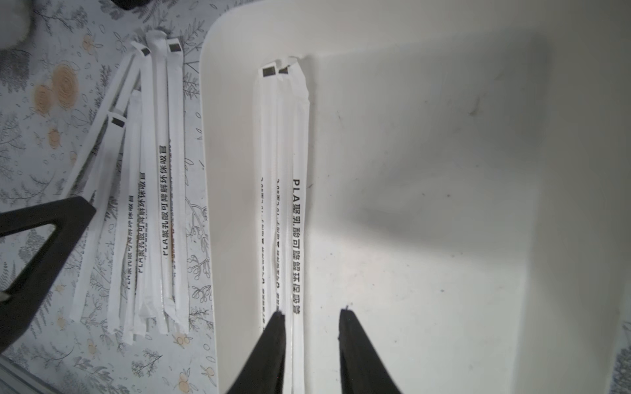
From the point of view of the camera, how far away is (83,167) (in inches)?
8.88

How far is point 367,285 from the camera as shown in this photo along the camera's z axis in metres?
0.146

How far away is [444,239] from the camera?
129 mm

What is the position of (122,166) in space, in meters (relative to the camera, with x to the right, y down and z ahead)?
(-0.178, -0.026, 0.207)

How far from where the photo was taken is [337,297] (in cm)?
15.3

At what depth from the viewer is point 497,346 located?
0.420ft

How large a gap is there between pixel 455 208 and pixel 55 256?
0.819ft

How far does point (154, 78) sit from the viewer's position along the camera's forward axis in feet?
0.606

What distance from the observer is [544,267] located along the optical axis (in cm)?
11.9

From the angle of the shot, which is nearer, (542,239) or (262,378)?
(262,378)

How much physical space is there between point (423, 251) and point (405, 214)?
0.075 ft

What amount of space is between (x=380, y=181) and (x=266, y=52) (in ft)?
0.353

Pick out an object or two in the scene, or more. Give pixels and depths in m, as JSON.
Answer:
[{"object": "shallow white storage box", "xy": [444, 222], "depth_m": 0.128}]

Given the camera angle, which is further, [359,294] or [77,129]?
[77,129]

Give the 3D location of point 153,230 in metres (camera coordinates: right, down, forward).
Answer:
(-0.148, 0.029, 0.206)

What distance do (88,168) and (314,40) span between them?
0.827 feet

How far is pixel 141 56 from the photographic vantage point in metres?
0.186

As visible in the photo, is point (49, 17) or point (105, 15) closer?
point (105, 15)
